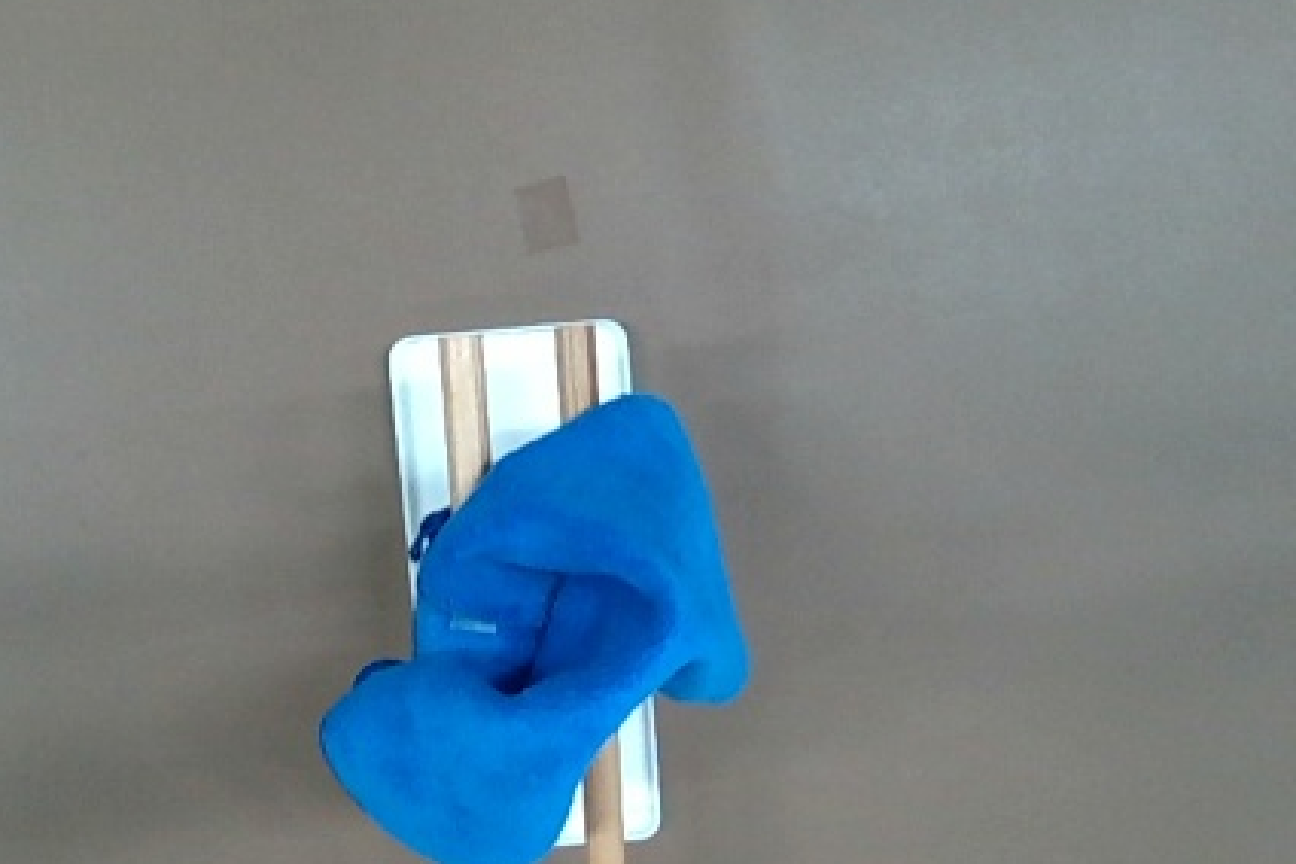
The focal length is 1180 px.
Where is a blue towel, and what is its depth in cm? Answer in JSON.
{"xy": [573, 597], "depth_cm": 37.4}
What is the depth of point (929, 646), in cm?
54.6
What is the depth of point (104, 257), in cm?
52.7
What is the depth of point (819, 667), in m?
0.548
